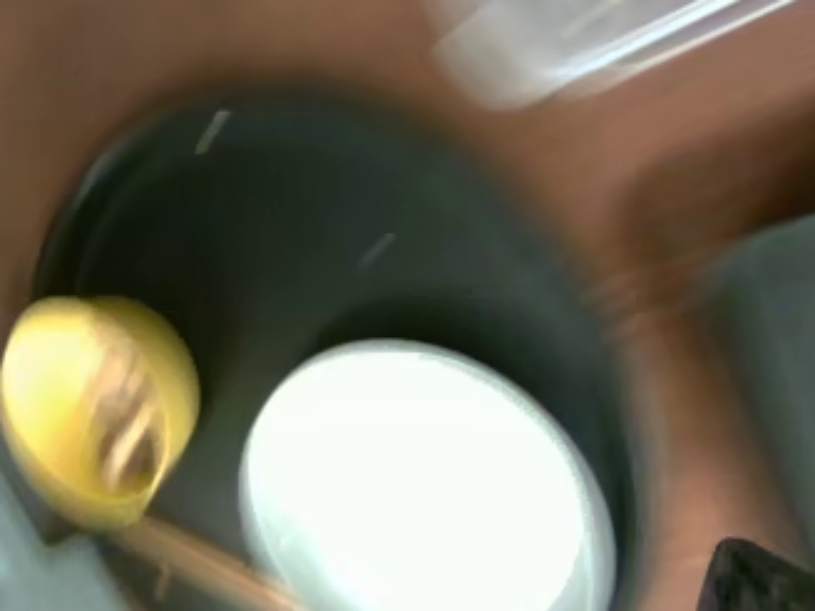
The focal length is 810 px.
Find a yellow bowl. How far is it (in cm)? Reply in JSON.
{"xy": [65, 329], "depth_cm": 46.1}
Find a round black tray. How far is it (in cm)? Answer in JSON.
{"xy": [282, 217], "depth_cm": 40.2}
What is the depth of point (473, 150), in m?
0.349
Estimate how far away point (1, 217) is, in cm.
51.3
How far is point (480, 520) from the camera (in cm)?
38.7
